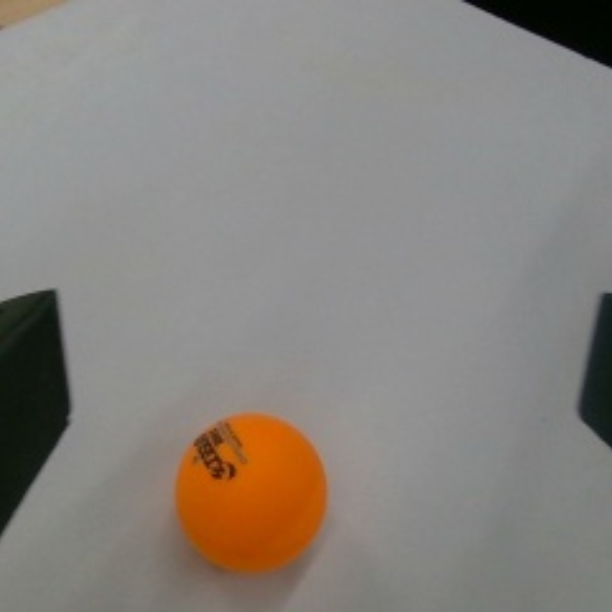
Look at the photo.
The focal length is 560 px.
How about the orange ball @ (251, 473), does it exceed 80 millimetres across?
no
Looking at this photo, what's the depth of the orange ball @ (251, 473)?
The depth is 0.131 metres.
